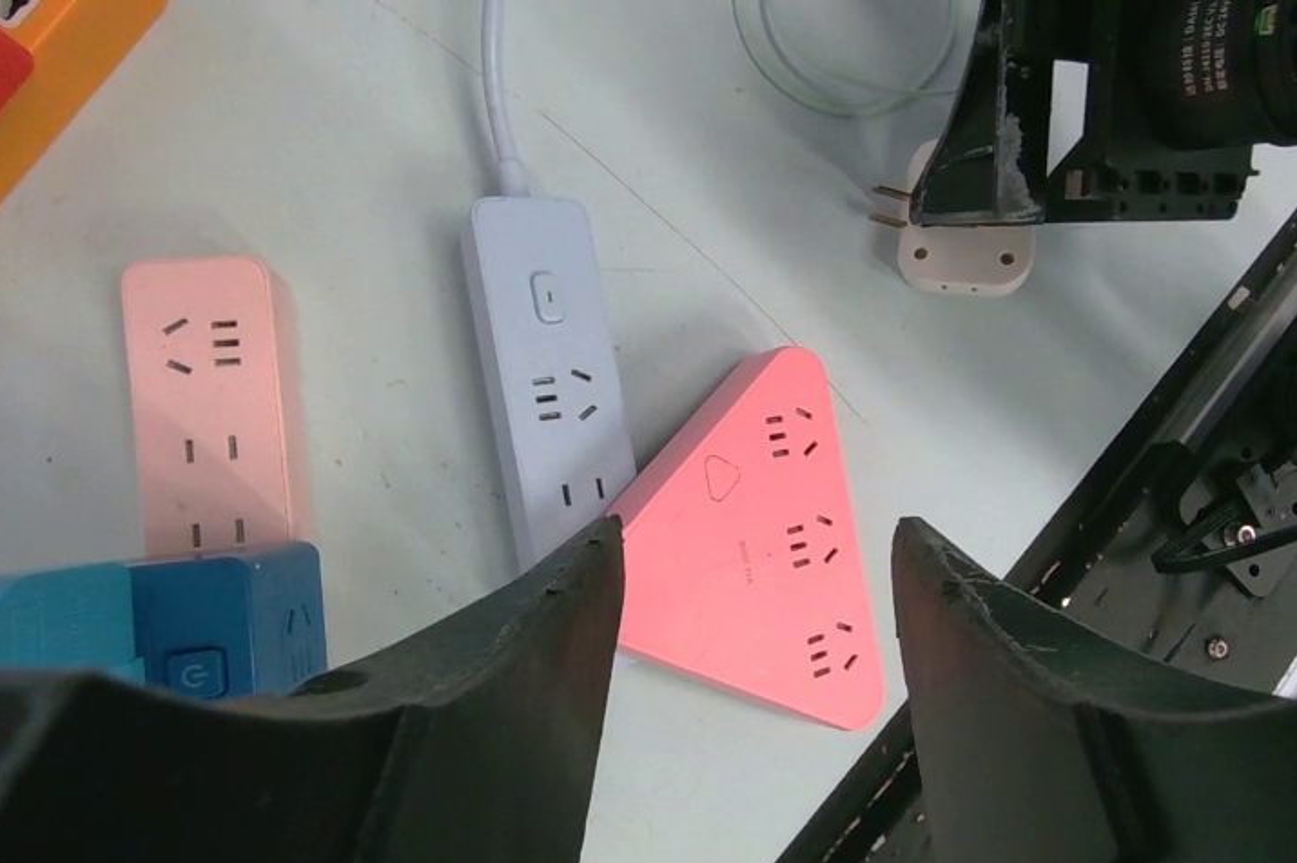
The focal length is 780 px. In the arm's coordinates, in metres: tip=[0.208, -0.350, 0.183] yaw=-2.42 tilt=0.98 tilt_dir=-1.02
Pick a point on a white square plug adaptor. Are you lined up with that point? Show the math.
White square plug adaptor: at (965, 261)
Where the gripper would land if it went straight down: (672, 521)
Offset right in the image ≈ 0.127 m
Offset up in the image ≈ 0.109 m
Image right, in the arm's axes = (cos(yaw), sin(yaw)) = (cos(-2.42), sin(-2.42)) = (-0.751, -0.661)
Image up, in the arm's axes = (-sin(yaw), cos(yaw)) = (0.661, -0.751)
Move = offset right × image right + offset up × image up = 0.127 × (-0.751, -0.661) + 0.109 × (0.661, -0.751) = (-0.023, -0.166) m
Target = tip + move = (0.208, -0.350) + (-0.023, -0.166) = (0.185, -0.516) m
Length of the move = √((-0.023)² + (-0.166)²) = 0.168 m
Lined up (within 0.02 m)? 0.168 ≥ 0.02, so no
